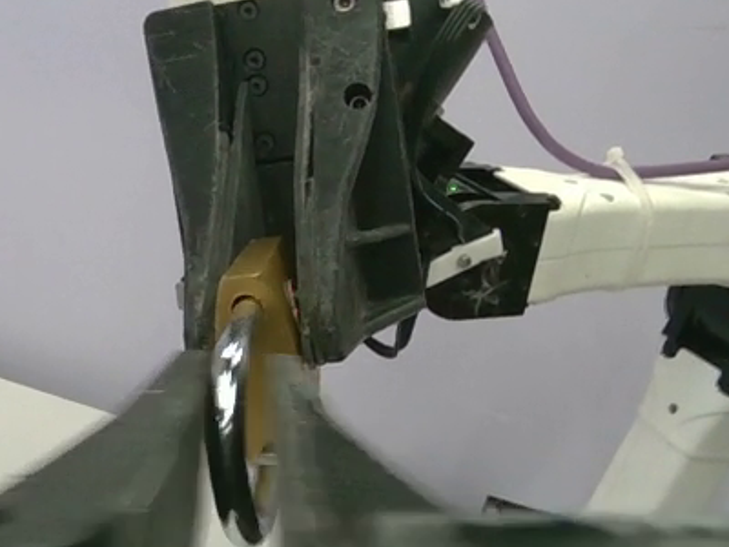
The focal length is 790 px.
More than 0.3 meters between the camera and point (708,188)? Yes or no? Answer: Yes
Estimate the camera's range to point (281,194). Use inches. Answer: Approximately 9.0 inches
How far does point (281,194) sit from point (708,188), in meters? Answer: Approximately 0.291 meters
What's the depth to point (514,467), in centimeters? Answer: Approximately 90.0 centimeters
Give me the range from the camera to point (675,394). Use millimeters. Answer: Approximately 520 millimeters
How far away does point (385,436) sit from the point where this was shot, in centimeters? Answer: Approximately 90.9 centimeters
